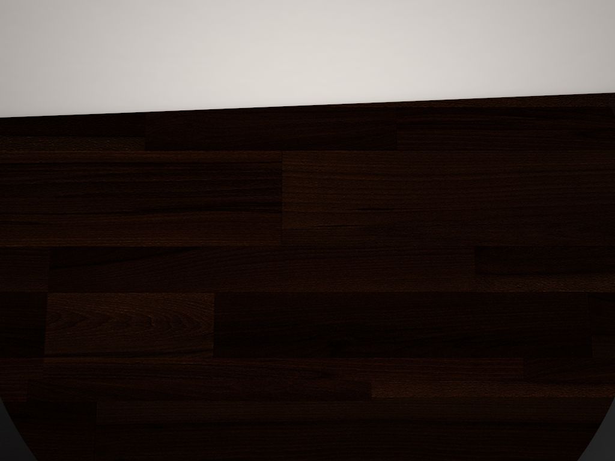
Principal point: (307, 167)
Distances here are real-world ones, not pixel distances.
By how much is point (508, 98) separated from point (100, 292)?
0.41m

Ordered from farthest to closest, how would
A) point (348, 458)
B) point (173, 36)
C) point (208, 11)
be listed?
point (348, 458) > point (173, 36) > point (208, 11)

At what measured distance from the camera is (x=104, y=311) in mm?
465

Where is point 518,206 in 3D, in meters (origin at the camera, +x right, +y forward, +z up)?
(0.19, 0.48, -0.04)

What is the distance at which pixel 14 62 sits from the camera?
261 mm

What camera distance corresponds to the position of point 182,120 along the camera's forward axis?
1.59ft

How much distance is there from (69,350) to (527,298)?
40cm

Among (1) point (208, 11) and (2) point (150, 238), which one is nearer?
(1) point (208, 11)

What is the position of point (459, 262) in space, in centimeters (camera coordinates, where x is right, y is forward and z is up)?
(13, 47, -8)

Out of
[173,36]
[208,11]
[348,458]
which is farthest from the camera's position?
[348,458]

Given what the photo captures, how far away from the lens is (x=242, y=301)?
466mm

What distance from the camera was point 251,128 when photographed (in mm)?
485

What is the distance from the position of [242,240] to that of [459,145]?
0.21 meters

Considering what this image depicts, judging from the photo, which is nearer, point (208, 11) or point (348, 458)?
point (208, 11)

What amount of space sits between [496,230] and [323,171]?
16cm

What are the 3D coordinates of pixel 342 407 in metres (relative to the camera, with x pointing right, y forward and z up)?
(0.03, 0.46, -0.21)

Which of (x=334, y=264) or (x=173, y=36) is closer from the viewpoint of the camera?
(x=173, y=36)

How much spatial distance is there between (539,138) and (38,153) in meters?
0.46

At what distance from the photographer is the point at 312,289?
1.53 feet

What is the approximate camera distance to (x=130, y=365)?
0.46m

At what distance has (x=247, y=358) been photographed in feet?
1.51

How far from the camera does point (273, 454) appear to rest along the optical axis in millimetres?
451

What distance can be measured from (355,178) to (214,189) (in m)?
0.13
